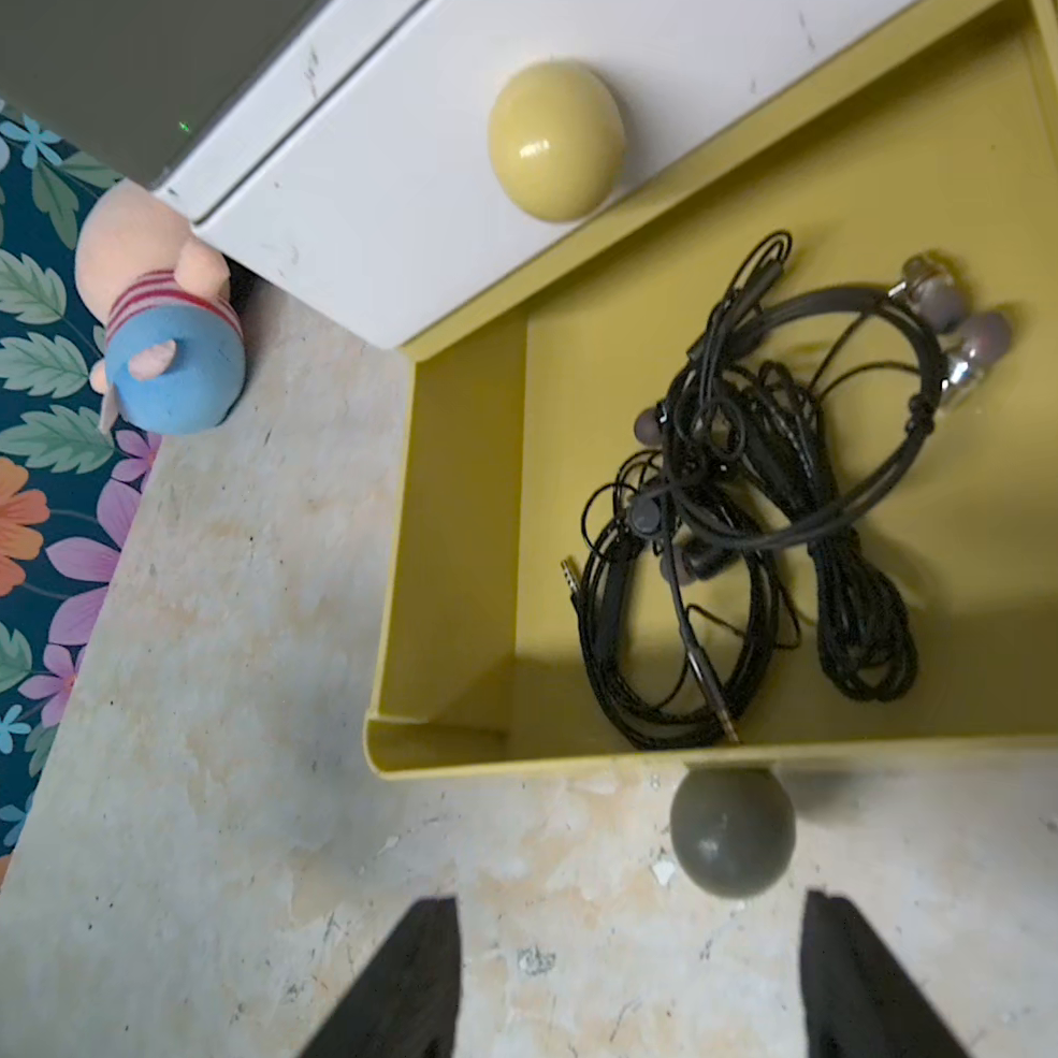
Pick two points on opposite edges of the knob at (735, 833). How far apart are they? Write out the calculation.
True size: about 2.7 cm
Edge pixels: (669, 833), (795, 833)
Size in pixels = 795 - 669 = 126 px
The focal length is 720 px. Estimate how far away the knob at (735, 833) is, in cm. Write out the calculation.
Distance = focal length * true size / size in pixels = 720 * 2.7 / 126 = 15.4 cm
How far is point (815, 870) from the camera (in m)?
0.181
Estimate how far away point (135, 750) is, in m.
0.414
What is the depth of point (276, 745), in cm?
33.2
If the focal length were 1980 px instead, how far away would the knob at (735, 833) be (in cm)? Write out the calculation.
Distance = focal length * true size / size in pixels = 1980 * 2.7 / 126 = 42.4 cm
